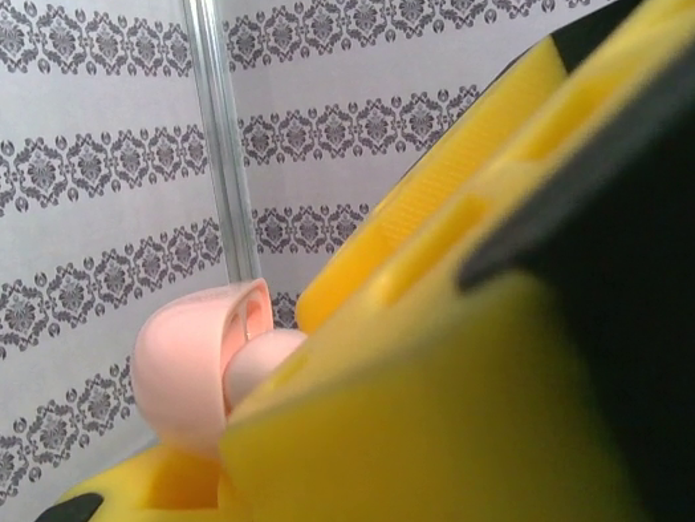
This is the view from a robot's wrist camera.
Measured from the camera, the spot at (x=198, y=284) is 741 mm away.
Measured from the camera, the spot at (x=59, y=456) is 544 mm away.
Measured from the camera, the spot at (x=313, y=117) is 703 mm away.
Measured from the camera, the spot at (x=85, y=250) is 572 mm away.
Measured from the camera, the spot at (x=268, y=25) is 691 mm away.
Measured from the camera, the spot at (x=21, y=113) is 503 mm away.
